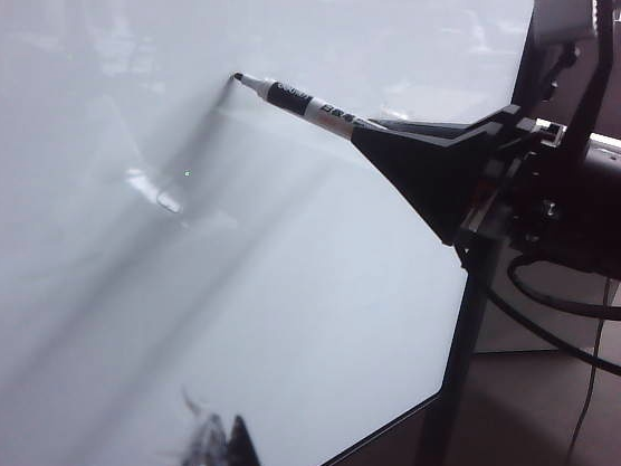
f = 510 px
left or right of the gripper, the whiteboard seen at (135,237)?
left

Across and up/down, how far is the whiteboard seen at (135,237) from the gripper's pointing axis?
left 8.2 centimetres and down 8.3 centimetres

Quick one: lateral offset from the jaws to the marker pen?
right 0.8 centimetres

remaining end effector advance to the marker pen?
24.9 centimetres

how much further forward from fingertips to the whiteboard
22.1 centimetres

